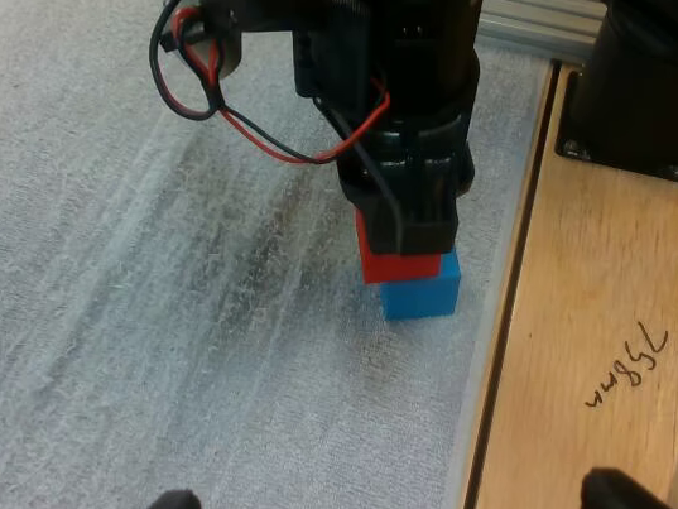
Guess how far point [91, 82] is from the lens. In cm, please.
Approx. 52.9cm.
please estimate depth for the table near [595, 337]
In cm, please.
Approx. 44.2cm.
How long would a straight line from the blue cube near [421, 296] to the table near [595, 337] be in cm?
Approx. 10.7cm.
